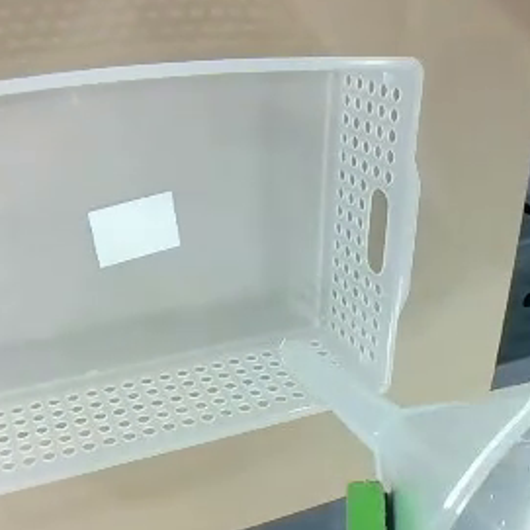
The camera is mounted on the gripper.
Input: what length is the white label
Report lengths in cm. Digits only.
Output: 4.9
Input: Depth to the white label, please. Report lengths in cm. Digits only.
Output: 39.5
